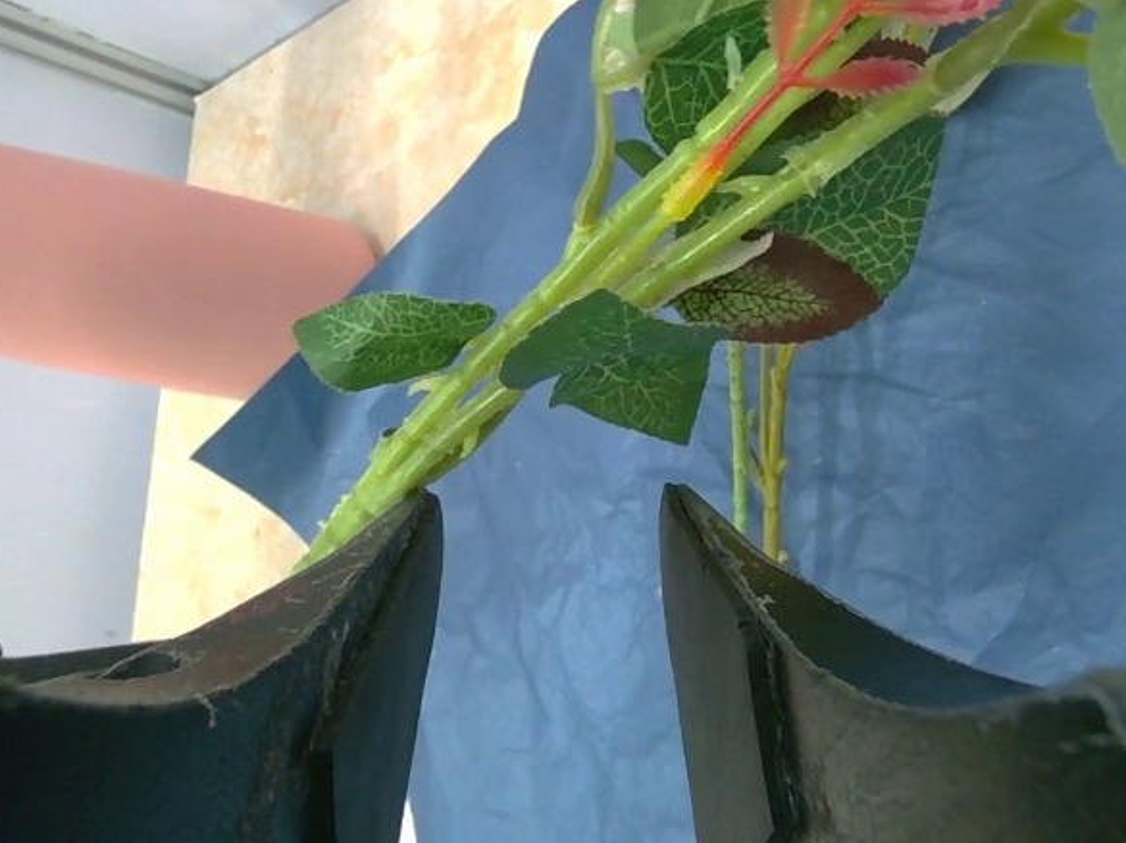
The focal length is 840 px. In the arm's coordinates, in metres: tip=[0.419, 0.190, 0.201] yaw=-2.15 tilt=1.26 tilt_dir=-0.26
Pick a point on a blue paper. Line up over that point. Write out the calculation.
Blue paper: pixel (1090, 437)
Going straight down, the gripper lands at: (923, 551)
Offset right in the image ≈ 0.053 m
Offset up in the image ≈ 0.030 m
Image right, in the arm's axes = (cos(yaw), sin(yaw)) = (cos(-2.15), sin(-2.15)) = (-0.547, -0.837)
Image up, in the arm's axes = (-sin(yaw), cos(yaw)) = (0.837, -0.547)
Move = offset right × image right + offset up × image up = 0.053 × (-0.547, -0.837) + 0.030 × (0.837, -0.547) = (-0.004, -0.061) m
Goal = tip + move = (0.419, 0.190) + (-0.004, -0.061) = (0.415, 0.129) m
Length of the move = √((-0.004)² + (-0.061)²) = 0.061 m
Lined up before the move (within 0.02 m)? 0.061 ≥ 0.02, so no
